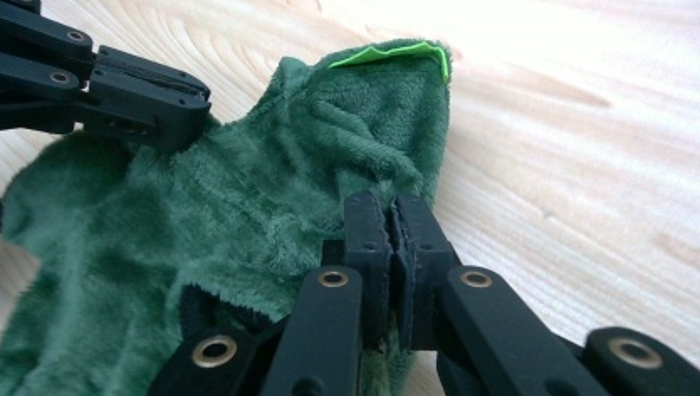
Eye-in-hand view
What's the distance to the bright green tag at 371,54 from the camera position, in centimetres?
12.8
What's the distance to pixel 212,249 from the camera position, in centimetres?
13.0
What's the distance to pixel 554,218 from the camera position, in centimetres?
14.0
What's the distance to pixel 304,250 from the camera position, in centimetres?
11.4
